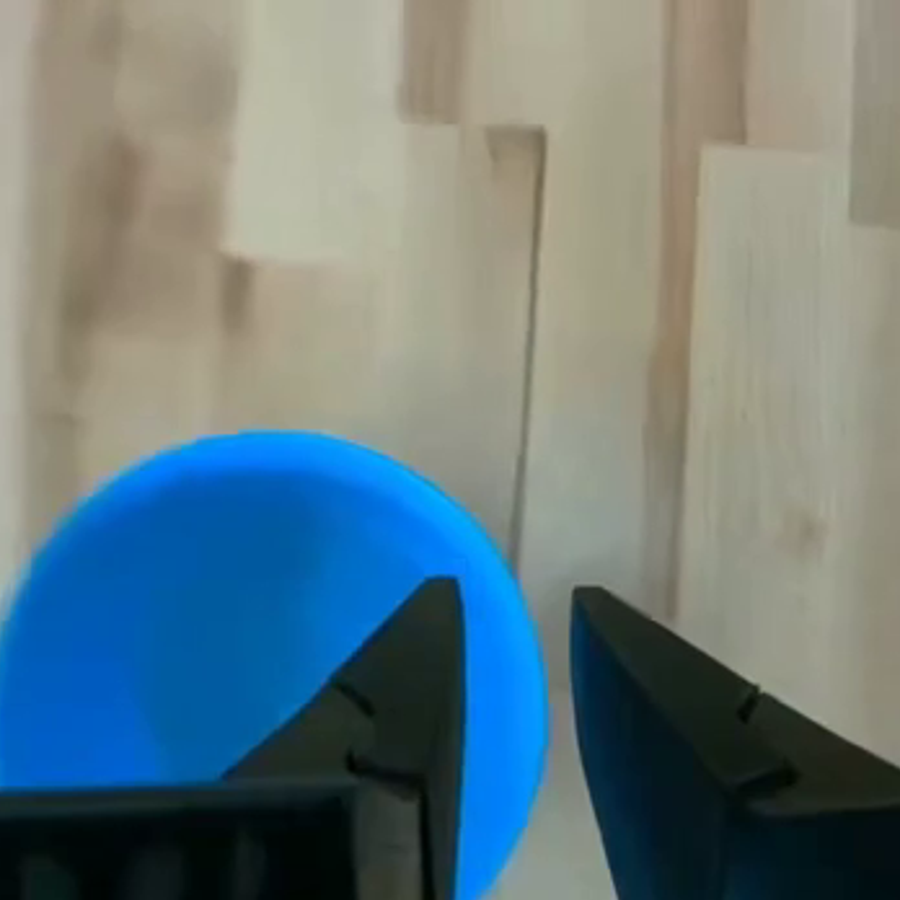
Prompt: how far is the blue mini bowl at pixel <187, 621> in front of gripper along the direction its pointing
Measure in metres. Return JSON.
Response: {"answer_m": 0.096}

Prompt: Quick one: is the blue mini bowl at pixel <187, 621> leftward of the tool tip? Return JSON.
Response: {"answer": true}

